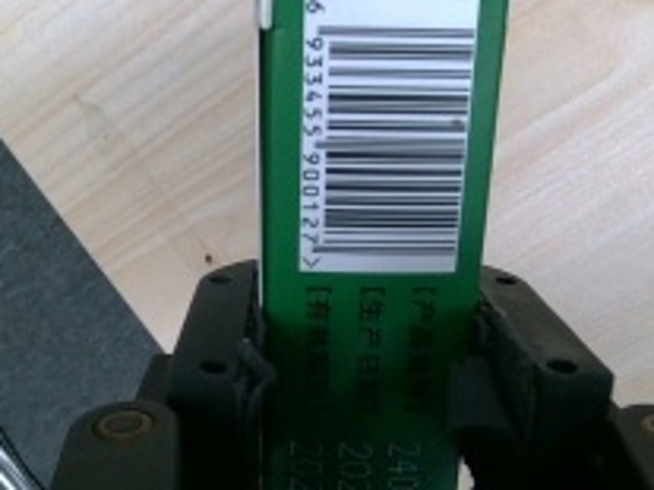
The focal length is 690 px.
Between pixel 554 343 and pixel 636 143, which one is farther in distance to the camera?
pixel 636 143

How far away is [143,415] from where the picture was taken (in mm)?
71

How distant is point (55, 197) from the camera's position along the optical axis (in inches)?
9.07

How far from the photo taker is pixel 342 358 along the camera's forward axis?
0.09 metres

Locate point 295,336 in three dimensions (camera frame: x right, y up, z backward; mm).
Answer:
(-4, -12, -90)

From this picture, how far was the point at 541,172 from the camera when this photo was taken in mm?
220

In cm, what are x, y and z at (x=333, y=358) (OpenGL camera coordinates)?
(0.1, -1.5, -9.1)

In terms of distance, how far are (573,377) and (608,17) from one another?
0.541ft

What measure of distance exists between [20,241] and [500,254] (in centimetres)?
83.5

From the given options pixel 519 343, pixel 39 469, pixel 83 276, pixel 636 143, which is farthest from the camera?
pixel 39 469

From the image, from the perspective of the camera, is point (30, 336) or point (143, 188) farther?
point (30, 336)

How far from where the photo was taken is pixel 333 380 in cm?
9.2

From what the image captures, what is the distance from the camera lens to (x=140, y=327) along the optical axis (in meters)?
0.93

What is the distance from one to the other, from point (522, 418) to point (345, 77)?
0.04 m

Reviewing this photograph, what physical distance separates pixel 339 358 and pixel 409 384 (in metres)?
0.01

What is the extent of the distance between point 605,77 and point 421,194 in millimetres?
150

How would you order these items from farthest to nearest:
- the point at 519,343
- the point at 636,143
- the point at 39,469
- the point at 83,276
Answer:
the point at 39,469 → the point at 83,276 → the point at 636,143 → the point at 519,343

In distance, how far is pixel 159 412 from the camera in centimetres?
7.2

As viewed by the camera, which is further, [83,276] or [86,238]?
[83,276]

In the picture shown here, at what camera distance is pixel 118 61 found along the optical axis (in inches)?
8.57

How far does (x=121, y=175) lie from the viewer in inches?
8.95

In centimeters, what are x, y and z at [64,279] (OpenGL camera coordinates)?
(-36.2, -4.8, -92.5)
